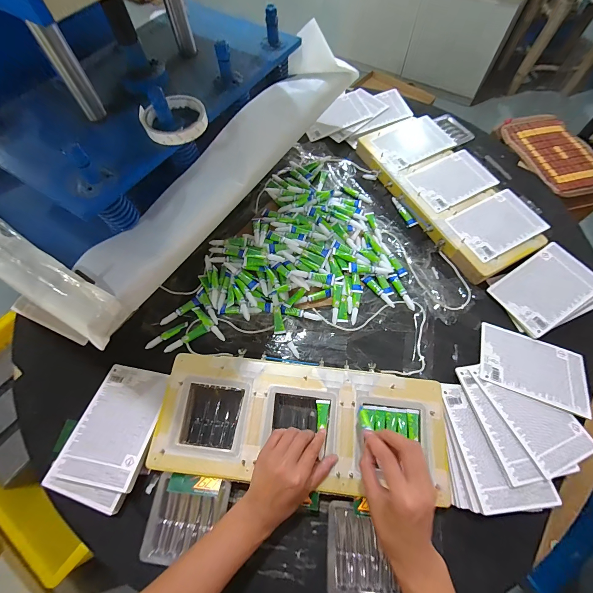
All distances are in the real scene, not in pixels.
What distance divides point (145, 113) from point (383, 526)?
23.45 inches

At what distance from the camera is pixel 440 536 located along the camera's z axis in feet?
1.369

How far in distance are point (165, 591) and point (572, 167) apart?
4.405 ft

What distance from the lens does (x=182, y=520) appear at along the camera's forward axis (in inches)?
16.45

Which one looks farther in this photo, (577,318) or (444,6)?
(444,6)

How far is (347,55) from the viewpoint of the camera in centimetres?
213.4

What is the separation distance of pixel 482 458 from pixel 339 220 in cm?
46.5

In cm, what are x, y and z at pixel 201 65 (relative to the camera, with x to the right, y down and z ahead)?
(-16.2, -39.4, 50.6)

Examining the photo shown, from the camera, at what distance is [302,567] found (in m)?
0.402

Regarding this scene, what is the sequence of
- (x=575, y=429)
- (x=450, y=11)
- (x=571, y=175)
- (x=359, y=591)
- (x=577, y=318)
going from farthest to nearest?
(x=450, y=11)
(x=571, y=175)
(x=577, y=318)
(x=575, y=429)
(x=359, y=591)

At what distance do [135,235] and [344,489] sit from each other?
46.1 cm

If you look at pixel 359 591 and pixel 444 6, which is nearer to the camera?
pixel 359 591

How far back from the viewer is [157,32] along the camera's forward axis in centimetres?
59.1

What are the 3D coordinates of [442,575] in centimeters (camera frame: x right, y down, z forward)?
(14.7, 28.0, 29.7)

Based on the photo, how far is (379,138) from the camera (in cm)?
69.4

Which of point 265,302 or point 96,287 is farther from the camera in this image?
point 265,302

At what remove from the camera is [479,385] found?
478mm

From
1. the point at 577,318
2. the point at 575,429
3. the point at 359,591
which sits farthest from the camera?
the point at 577,318

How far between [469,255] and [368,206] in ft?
0.747

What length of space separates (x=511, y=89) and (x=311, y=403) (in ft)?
8.918

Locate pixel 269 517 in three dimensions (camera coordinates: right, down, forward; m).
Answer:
(-0.032, 0.265, 0.357)

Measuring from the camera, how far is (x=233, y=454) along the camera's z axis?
0.427 metres

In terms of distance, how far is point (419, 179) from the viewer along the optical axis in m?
0.641
